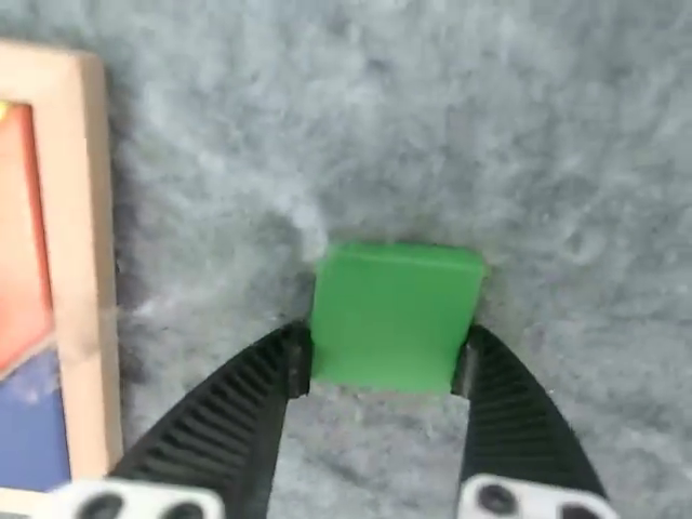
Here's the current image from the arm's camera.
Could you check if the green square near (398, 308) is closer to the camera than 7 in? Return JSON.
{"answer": true}
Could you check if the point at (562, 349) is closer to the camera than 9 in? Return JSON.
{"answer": true}
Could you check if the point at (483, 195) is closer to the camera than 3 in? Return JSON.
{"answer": false}
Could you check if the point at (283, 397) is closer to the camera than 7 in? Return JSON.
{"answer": true}
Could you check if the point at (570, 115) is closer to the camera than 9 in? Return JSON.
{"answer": true}
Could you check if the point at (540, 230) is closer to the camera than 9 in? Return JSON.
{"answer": true}
